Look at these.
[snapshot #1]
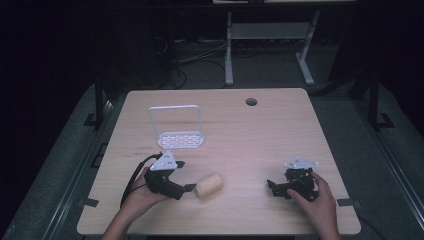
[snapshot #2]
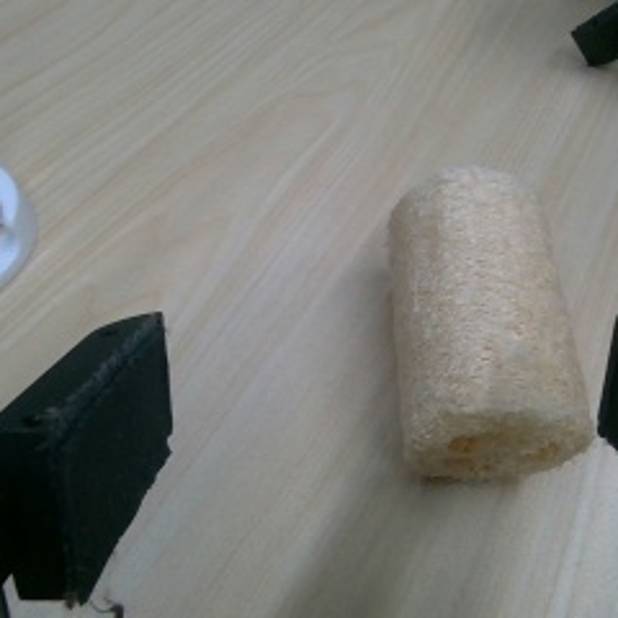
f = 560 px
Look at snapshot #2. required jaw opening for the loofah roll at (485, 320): 0.048 metres
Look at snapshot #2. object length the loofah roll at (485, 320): 0.089 metres
